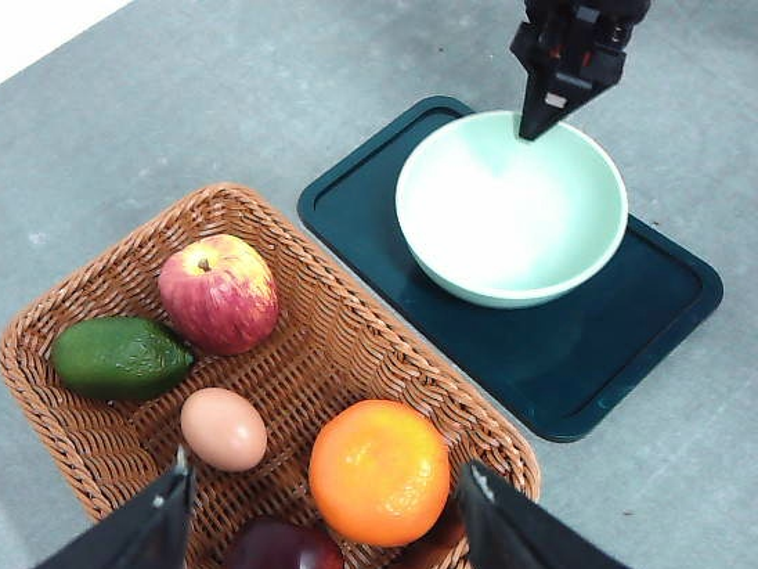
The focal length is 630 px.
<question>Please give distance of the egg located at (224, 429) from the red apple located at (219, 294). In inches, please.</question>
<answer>3.1 in</answer>
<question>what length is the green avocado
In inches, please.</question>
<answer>3.3 in</answer>
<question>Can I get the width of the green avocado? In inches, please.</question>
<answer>2.0 in</answer>
